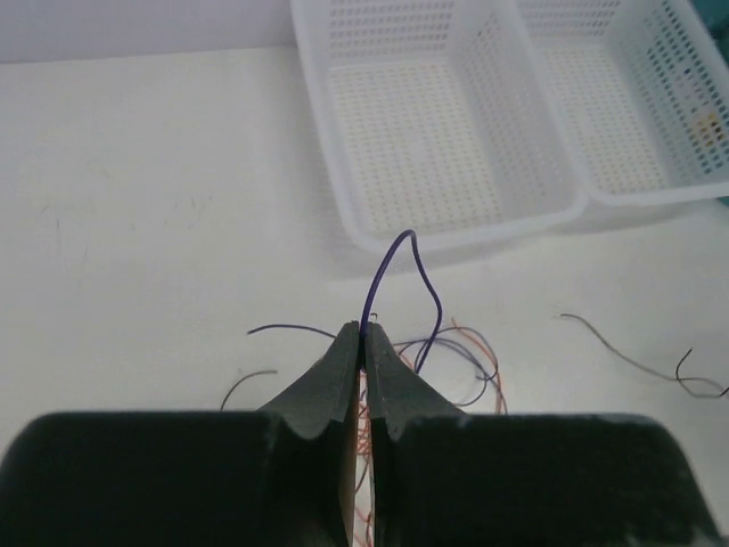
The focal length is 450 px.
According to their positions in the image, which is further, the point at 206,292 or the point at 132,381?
the point at 206,292

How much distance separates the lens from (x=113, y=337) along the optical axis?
1.516 feet

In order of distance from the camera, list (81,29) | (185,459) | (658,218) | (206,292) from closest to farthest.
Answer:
(185,459)
(206,292)
(81,29)
(658,218)

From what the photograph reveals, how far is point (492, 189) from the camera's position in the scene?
0.571m

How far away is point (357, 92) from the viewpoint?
59.4 cm

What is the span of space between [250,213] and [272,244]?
48 mm

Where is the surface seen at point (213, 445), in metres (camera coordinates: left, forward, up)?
(0.011, 0.032, -0.012)

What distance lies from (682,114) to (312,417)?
727 mm

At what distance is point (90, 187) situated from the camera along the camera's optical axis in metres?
0.512

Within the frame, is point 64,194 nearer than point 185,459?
No

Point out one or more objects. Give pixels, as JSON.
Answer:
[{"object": "purple cable", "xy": [407, 234]}, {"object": "short stray dark wire", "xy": [242, 380]}]

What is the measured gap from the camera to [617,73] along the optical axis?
666mm

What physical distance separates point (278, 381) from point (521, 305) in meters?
0.293

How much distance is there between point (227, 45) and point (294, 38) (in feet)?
0.295

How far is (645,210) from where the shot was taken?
0.599 metres

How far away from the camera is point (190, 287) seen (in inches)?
19.24

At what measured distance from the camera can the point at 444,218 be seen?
1.804ft

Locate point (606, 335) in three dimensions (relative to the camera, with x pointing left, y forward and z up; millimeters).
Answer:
(-287, 533, -66)
